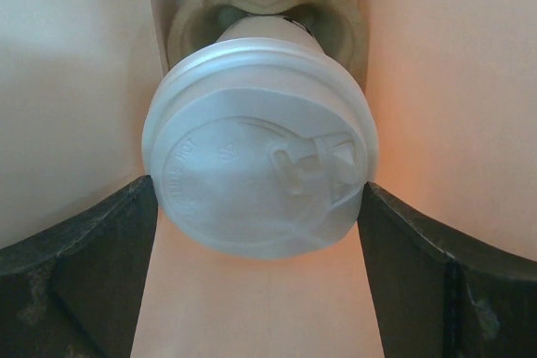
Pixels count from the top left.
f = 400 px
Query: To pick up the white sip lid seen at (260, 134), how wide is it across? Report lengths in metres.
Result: The breadth of the white sip lid seen at (260, 134) is about 0.077 metres.
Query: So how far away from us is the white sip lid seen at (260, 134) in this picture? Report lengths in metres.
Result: From where the picture was taken, the white sip lid seen at (260, 134) is about 0.124 metres away.
